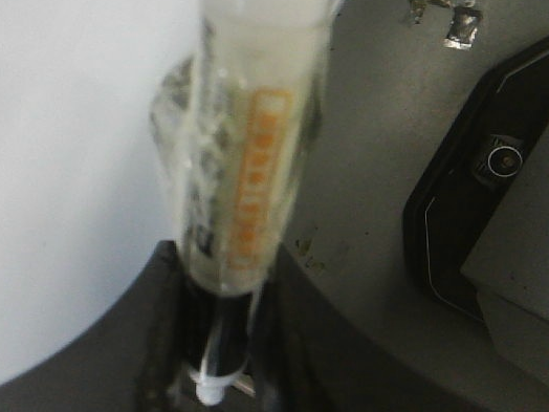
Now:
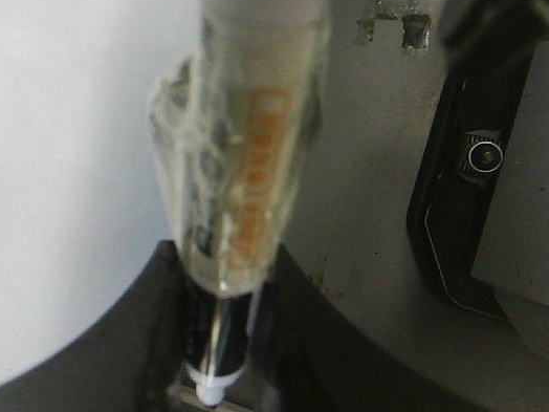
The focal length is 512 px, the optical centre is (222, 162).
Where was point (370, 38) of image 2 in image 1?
[417, 20]
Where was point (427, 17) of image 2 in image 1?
[480, 13]
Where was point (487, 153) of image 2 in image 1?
[507, 158]
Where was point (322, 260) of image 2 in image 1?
[313, 227]
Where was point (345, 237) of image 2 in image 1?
[341, 210]
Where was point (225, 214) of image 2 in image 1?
moved
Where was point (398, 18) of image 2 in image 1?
[450, 7]
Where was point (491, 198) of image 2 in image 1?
[499, 203]
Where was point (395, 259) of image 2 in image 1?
[384, 242]
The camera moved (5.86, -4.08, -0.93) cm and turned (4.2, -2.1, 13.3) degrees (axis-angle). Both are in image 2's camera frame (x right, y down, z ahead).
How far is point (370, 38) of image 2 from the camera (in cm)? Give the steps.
In image 1: (417, 20)
Lens distortion: small
With the camera's turn undone = (417, 20) rotated by (-4.2, 2.1, -13.3) degrees = (401, 15)
Parallax in x = 401 - 370 = 31 px
Pixels from centre = 401 - 222 = 179 px
Depth = (focal length * move right - pixels from centre * move ahead) / parallax = (512 * 5.86 - 179 * (-0.93)) / 31 = (3000.32 - (-166.47)) / 31 = 3166.79 / 31 = 102.2 cm
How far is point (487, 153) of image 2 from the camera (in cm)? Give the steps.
In image 1: (507, 158)
Lens distortion: small
With the camera's turn undone = (507, 158) rotated by (-4.2, 2.1, -13.3) degrees = (527, 127)
Parallax in x = 527 - 487 = 40 px
Pixels from centre = 527 - 222 = 305 px
Depth = (focal length * move right - pixels from centre * move ahead) / parallax = (512 * 5.86 - 305 * (-0.93)) / 40 = (3000.32 - (-283.65)) / 40 = 3283.97 / 40 = 82.1 cm
